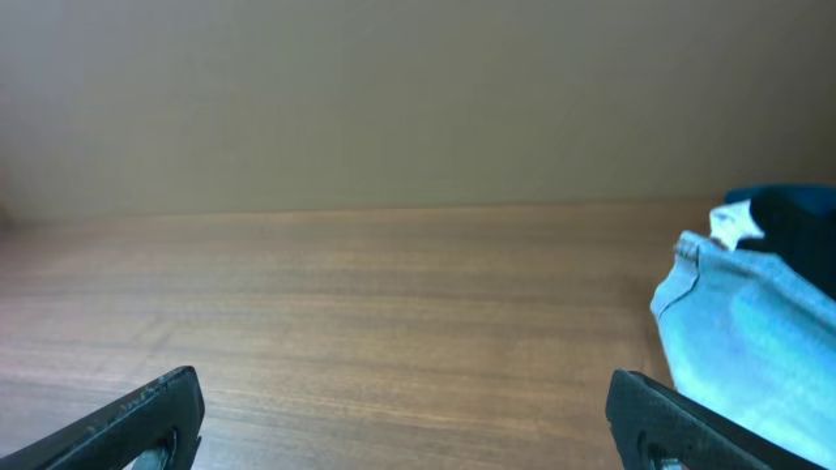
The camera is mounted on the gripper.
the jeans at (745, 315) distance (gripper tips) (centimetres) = 28
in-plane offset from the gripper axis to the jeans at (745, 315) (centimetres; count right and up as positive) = 21, -9
